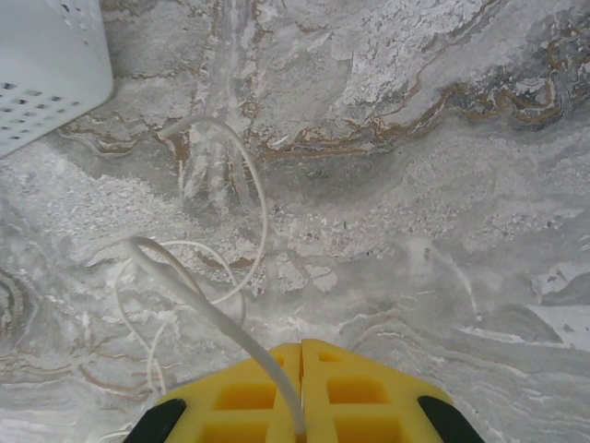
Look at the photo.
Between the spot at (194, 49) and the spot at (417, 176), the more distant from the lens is the spot at (194, 49).
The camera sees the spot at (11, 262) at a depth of 245 millimetres.
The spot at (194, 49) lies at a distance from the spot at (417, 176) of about 156 millimetres.
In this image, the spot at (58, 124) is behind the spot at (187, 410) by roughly 171 millimetres.
